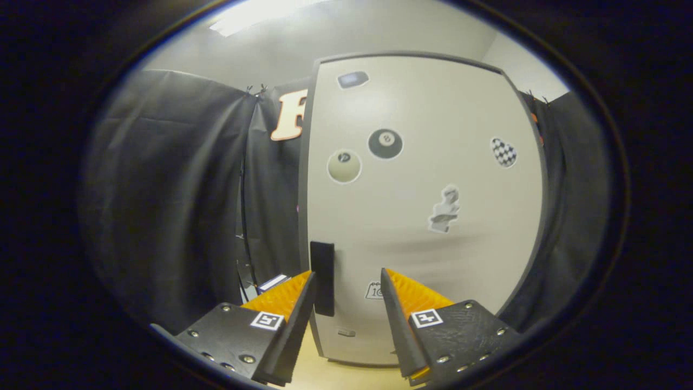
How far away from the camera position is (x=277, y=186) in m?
0.725

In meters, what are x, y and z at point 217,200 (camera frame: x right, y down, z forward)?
(-0.563, -0.007, 0.599)

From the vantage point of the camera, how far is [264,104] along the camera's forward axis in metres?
0.723

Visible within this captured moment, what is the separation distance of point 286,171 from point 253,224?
1.093 ft

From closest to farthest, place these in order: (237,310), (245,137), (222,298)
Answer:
(237,310) → (222,298) → (245,137)

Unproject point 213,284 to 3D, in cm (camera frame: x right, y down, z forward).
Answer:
(-59.8, 41.4, 51.5)

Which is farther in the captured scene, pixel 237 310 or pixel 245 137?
pixel 245 137

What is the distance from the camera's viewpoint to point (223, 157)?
607mm

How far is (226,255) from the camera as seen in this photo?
61.8 cm

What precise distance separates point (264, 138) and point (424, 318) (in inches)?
35.43

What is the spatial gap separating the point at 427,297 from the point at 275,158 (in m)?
0.792

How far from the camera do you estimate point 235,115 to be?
613 millimetres

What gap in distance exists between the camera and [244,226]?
29.13 inches

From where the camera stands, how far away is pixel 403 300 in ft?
0.294

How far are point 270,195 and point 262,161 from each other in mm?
190

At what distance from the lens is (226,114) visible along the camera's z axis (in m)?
0.558

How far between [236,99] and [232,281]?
3.288 ft

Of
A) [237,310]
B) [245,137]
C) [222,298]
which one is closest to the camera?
[237,310]

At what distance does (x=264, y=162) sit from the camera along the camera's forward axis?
73.2 centimetres

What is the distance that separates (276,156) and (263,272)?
0.655m

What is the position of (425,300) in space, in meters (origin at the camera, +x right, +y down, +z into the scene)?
(0.046, 0.069, 0.086)

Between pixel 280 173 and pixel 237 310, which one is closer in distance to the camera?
pixel 237 310
